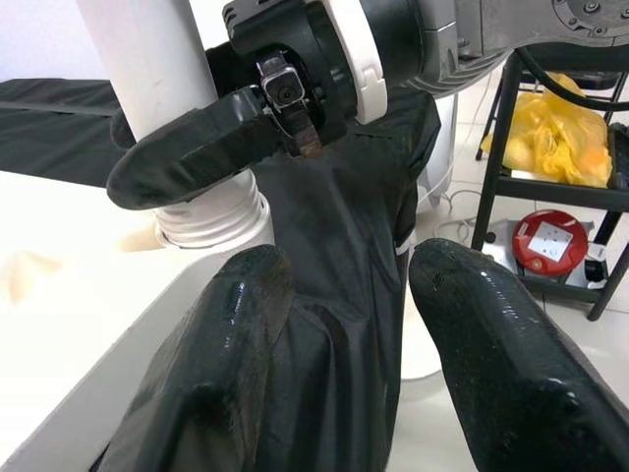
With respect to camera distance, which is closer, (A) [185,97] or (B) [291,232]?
(A) [185,97]

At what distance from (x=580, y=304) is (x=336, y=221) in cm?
96.6

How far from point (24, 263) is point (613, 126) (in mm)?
1031

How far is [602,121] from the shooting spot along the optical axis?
80.1 cm

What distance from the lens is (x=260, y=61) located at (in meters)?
0.13

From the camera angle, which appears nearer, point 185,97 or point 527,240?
point 185,97

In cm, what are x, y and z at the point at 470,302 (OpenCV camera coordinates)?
(2.7, 1.2, 7.0)

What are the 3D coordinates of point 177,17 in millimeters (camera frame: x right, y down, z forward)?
(-46, -70, 127)

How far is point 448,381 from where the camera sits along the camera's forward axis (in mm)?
80

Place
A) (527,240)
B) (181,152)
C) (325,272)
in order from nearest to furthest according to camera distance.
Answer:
(181,152) < (325,272) < (527,240)

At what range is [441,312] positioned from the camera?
0.08 m

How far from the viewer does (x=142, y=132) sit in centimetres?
14.3

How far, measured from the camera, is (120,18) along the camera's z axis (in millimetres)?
124

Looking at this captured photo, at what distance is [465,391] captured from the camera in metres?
0.07

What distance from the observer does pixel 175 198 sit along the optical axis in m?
0.14

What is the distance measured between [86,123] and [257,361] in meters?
0.41

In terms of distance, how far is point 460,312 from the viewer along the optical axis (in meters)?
0.07

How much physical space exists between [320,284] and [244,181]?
0.187 ft

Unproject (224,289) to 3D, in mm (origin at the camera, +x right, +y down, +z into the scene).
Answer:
(-17, 10, 72)

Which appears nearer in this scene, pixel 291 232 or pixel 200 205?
pixel 200 205

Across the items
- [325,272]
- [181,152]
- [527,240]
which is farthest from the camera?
[527,240]

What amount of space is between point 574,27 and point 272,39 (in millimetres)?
100

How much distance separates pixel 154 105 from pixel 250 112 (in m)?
0.04
